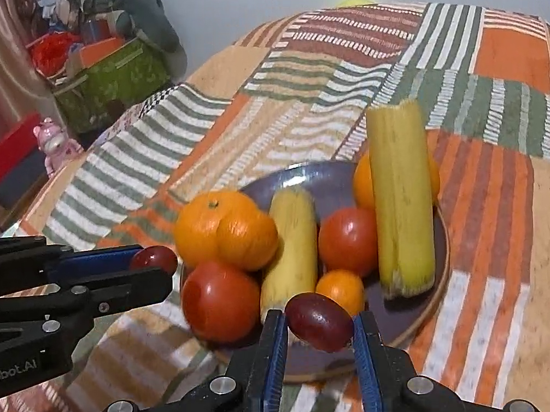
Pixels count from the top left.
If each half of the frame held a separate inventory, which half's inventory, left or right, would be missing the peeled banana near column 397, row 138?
left
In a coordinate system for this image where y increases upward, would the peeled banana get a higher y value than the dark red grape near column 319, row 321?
yes
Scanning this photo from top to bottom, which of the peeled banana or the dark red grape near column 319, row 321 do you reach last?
the dark red grape
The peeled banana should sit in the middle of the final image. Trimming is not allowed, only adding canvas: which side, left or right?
right
